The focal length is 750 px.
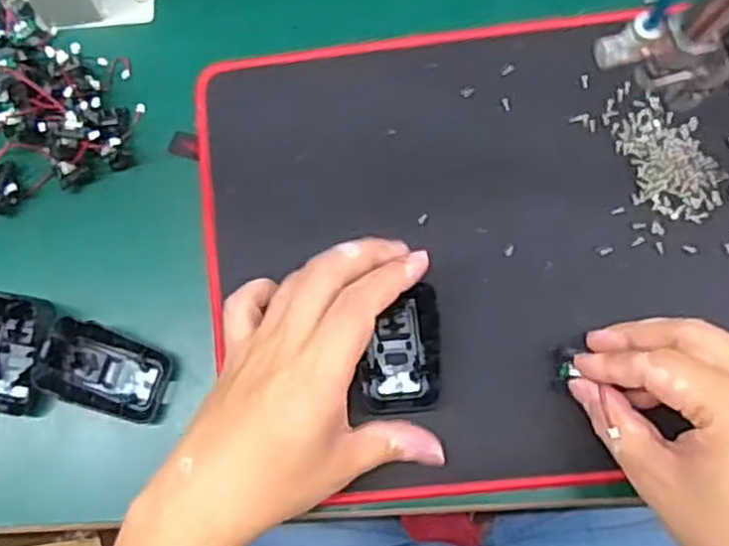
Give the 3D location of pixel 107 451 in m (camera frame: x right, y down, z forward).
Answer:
(-0.151, 0.105, 0.425)

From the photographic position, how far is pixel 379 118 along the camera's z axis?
18.05 inches

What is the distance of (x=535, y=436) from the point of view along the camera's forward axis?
43.0 centimetres

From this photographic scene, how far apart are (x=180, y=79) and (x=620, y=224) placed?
275 mm

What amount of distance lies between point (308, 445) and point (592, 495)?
164mm

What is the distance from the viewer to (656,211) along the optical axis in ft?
1.479

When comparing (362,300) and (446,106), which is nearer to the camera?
(362,300)

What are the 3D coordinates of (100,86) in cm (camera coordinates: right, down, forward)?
(-16.4, -11.6, 45.2)

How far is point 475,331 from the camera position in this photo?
437mm

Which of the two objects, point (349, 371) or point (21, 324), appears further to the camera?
point (21, 324)

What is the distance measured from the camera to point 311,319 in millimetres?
373

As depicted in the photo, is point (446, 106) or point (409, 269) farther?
point (446, 106)

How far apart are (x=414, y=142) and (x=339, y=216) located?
64 millimetres

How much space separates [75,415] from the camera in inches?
16.66

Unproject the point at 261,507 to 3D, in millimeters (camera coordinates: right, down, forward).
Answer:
(-51, 115, 362)

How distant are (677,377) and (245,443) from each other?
20.2 cm

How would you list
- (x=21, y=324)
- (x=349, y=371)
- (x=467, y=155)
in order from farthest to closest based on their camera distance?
1. (x=467, y=155)
2. (x=21, y=324)
3. (x=349, y=371)

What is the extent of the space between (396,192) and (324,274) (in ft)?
0.307

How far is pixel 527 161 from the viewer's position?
1.501ft

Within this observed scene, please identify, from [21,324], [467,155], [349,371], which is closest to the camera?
[349,371]

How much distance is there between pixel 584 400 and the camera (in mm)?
411

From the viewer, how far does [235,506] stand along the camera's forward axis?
1.179 ft

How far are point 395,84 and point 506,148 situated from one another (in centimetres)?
7.5
